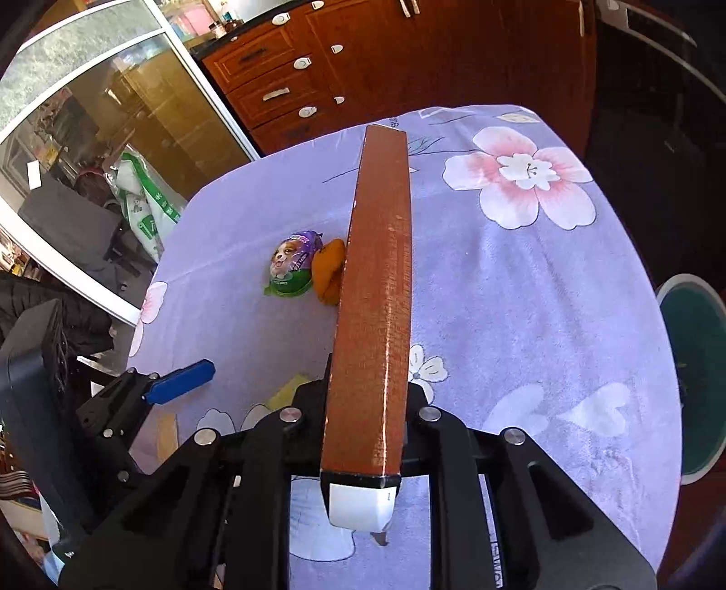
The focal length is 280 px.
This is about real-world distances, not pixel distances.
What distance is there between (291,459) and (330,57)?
1.19 metres

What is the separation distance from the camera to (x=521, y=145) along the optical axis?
23.8 cm

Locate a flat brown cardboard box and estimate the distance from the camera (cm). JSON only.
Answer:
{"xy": [377, 291], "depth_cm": 9.0}

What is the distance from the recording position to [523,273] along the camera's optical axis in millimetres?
177

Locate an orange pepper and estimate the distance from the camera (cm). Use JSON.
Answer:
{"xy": [330, 272], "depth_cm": 19.3}

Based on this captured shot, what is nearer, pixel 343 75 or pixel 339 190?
pixel 339 190

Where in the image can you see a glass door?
(114,114)

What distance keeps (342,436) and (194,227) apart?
1.350ft

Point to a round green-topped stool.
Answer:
(694, 372)

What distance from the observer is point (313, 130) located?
1083 mm

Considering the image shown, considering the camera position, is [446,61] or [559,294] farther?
[446,61]

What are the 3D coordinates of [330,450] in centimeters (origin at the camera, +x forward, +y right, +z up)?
(6.4, -0.7, -4.1)

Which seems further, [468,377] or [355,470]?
[468,377]

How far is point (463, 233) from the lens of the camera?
210 mm

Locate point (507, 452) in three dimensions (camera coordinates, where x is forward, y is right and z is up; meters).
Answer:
(0.062, 0.042, -0.045)

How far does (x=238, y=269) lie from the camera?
0.908 feet

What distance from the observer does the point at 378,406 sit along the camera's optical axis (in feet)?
0.23

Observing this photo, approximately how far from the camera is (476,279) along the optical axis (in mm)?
188

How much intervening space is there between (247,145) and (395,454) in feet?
4.41

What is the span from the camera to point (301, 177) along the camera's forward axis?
1.058ft

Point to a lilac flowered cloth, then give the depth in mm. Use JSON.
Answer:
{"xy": [522, 295], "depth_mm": 171}

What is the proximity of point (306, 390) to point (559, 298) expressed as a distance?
0.571 ft
